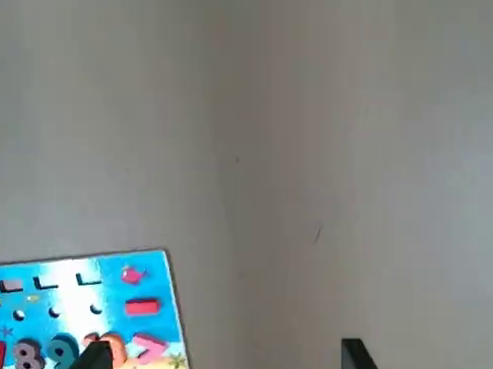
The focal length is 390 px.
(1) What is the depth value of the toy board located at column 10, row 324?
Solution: 40.4 cm
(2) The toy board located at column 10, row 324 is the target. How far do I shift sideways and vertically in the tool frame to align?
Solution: 24.2 cm to the left, 9.9 cm down
